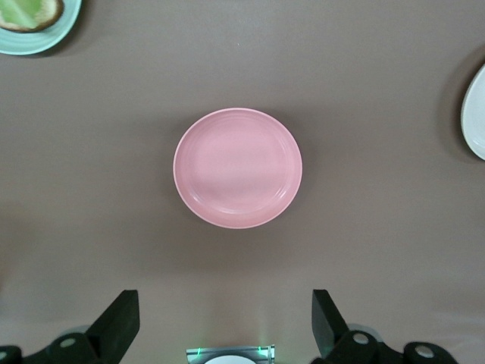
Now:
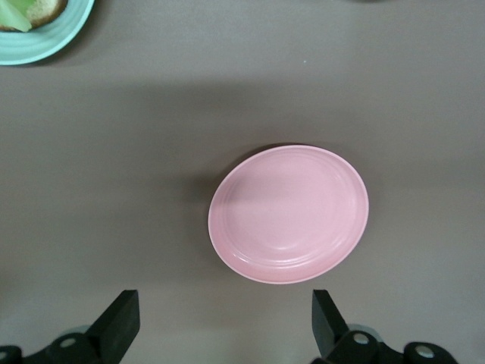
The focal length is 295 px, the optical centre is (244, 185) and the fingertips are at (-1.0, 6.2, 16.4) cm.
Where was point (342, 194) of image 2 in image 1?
[280, 149]
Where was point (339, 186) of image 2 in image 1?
[277, 142]
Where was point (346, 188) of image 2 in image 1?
[282, 143]
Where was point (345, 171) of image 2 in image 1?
[277, 127]
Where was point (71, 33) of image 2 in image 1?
[65, 31]
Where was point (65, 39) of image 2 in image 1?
[61, 35]
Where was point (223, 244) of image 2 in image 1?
[189, 196]
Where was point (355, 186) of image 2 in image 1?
[288, 141]
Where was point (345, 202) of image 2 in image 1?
[284, 156]
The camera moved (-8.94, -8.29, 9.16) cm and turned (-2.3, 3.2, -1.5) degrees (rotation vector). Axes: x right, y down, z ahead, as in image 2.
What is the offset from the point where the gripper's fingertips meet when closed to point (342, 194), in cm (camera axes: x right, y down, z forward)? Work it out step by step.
Same point in image 1: (280, 149)
Lens distortion: small
Without the rotation = (280, 149) rotated by (2.3, -3.2, 1.5) degrees = (265, 138)
Disparity in x = 265 − 342 = -77 px
Pixels from centre = 265 − 244 = 21 px
Depth = (focal length × move right − pixels from centre × move ahead) ÷ disparity = (295 × (-8.94) − 21 × 9.16) ÷ (-77) = (-2637.3 − 192.36) ÷ (-77) = -2829.66 ÷ (-77) = 36.7 cm
Right of the camera = (x − centre x) × depth ÷ focal length = (342 − 244) × 36.7 ÷ 295 = 12.2 cm
Down from the camera = (y − centre y) × depth ÷ focal length = (194 − 185) × 36.7 ÷ 295 = 1.1 cm
Offset = (right, down, depth) − fingertips = (12.2, 1.1, 36.7) − (-1.0, 6.2, 16.4) = (13.2, -5.1, 20.3) cm
Between the fingers? no
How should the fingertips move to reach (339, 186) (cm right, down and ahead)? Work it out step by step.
Same point in image 1: (277, 142)
Lens distortion: small
Without the rotation = (277, 142) rotated by (2.3, -3.2, 1.5) degrees = (262, 131)
Disparity in x = 262 − 339 = -77 px
Pixels from centre = 262 − 244 = 18 px
Depth = (focal length × move right − pixels from centre × move ahead) ÷ disparity = (295 × (-8.94) − 18 × 9.16) ÷ (-77) = (-2637.3 − 164.88) ÷ (-77) = -2802.18 ÷ (-77) = 36.4 cm
Right of the camera = (x − centre x) × depth ÷ focal length = (339 − 244) × 36.4 ÷ 295 = 11.7 cm
Down from the camera = (y − centre y) × depth ÷ focal length = (186 − 185) × 36.4 ÷ 295 = 0.1 cm
Offset = (right, down, depth) − fingertips = (11.7, 0.1, 36.4) − (-1.0, 6.2, 16.4) = (12.7, -6.1, 20.0) cm
Between the fingers? no
